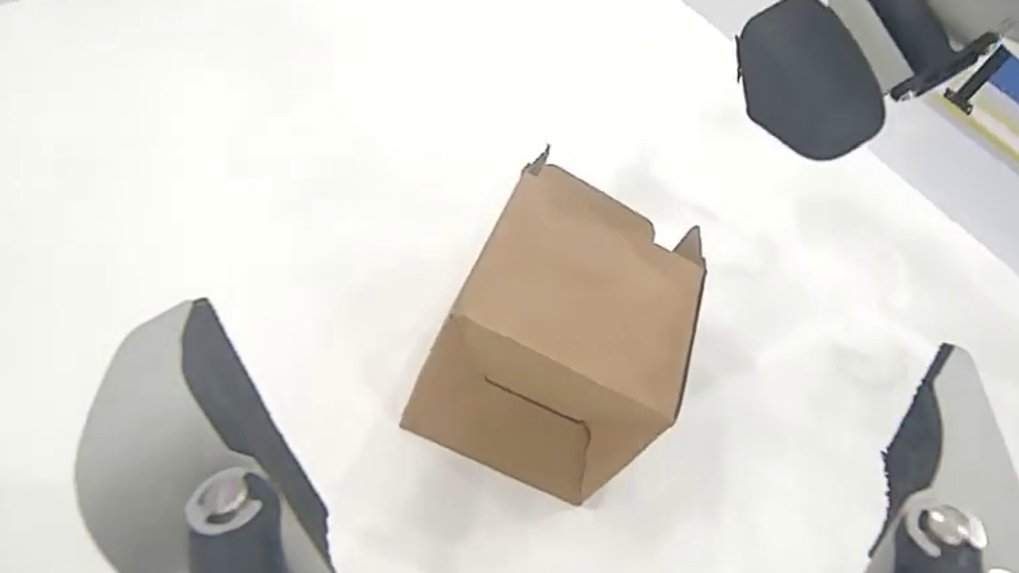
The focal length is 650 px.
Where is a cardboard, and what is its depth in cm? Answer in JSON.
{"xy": [555, 369], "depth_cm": 20.6}
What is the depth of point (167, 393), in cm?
7.9
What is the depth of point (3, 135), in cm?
24.5
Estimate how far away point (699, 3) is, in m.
2.287
